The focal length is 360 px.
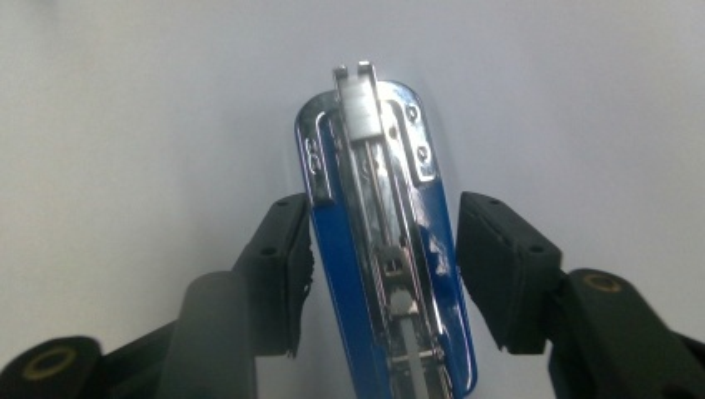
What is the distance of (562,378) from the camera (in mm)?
64

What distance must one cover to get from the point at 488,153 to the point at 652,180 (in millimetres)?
69

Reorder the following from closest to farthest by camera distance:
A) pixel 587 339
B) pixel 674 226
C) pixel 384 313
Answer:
1. pixel 587 339
2. pixel 384 313
3. pixel 674 226

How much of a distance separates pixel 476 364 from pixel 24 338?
19.4 cm

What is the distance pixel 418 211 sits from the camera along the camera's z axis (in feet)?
0.461

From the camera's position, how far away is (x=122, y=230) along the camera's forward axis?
164 millimetres

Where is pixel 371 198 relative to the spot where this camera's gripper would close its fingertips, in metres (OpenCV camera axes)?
(-0.002, -0.007, 0.018)

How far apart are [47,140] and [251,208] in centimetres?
10.8

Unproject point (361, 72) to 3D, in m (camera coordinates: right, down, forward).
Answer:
(0.004, -0.047, 0.135)

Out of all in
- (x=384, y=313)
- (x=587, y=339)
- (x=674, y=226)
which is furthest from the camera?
(x=674, y=226)

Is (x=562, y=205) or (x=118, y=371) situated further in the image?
(x=562, y=205)

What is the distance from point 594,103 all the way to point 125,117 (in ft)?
0.713

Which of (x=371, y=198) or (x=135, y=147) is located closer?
(x=371, y=198)

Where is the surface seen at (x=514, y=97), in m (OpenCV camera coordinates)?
(0.073, -0.046, 0.162)

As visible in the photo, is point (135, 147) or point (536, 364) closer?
point (536, 364)

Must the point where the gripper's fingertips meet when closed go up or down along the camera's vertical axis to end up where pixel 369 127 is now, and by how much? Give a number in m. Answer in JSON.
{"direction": "up", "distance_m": 0.033}

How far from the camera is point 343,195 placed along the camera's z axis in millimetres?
139

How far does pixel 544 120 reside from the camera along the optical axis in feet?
0.524

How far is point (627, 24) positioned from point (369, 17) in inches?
4.64

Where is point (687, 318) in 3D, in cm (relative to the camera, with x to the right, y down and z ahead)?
(13.4, 4.8, 14.3)

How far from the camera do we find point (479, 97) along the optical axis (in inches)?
6.43

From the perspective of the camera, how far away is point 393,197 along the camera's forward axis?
0.429 feet

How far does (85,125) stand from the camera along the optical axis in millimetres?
174

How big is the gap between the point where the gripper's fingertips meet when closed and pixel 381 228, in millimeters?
17

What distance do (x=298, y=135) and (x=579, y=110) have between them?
0.408ft

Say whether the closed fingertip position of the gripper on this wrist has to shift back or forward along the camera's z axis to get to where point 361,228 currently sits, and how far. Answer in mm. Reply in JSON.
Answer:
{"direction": "forward", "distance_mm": 19}

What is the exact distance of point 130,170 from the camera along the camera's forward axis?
0.553ft
